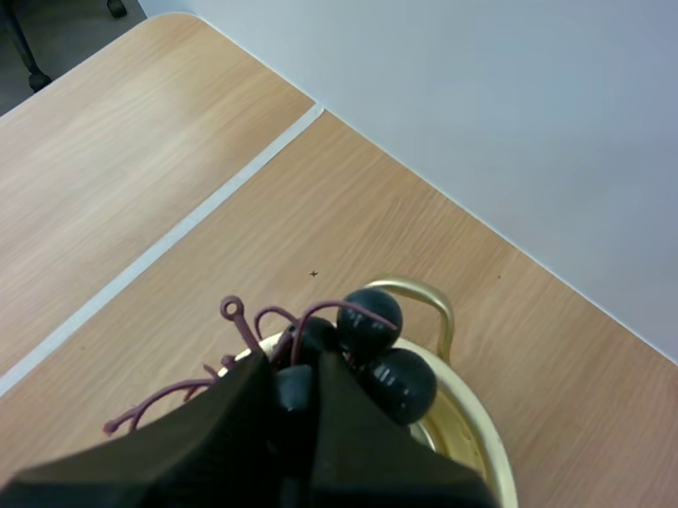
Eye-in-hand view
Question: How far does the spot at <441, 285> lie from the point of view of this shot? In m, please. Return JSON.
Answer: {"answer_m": 0.298}

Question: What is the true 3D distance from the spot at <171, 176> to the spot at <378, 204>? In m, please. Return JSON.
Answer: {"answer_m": 0.176}

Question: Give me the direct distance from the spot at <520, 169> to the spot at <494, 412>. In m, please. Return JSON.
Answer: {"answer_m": 0.154}

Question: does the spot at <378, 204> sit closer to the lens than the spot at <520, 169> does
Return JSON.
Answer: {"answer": false}

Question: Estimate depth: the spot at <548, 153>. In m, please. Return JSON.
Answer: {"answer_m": 0.219}

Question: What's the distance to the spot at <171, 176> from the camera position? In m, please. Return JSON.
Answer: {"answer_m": 0.346}

